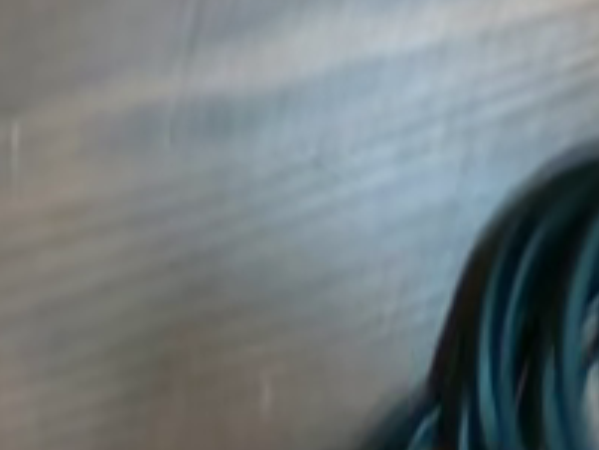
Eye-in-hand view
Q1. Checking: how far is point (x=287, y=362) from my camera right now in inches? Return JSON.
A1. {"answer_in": 7.0}

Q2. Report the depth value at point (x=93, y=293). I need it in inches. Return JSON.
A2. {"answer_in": 7.1}

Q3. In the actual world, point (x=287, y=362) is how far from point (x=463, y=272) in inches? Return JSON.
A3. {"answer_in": 1.4}

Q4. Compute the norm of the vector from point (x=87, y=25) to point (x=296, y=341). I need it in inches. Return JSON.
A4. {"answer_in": 2.8}

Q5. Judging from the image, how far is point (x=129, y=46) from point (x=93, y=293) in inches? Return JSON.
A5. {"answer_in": 1.8}

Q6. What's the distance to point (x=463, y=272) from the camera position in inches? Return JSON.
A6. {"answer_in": 7.1}

